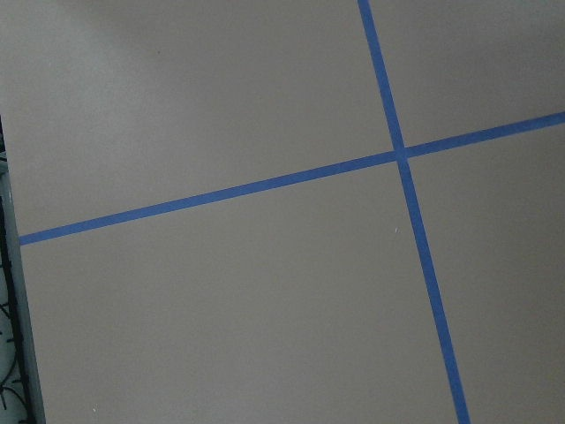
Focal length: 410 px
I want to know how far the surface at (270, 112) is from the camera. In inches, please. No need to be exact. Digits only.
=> 16
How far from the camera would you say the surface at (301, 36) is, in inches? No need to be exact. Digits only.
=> 16
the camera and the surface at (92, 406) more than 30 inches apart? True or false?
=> false
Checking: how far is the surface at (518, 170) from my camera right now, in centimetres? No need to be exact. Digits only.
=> 36
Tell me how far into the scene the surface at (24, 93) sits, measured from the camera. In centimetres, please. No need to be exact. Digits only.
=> 44
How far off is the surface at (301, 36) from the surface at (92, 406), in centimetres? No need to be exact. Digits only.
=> 42
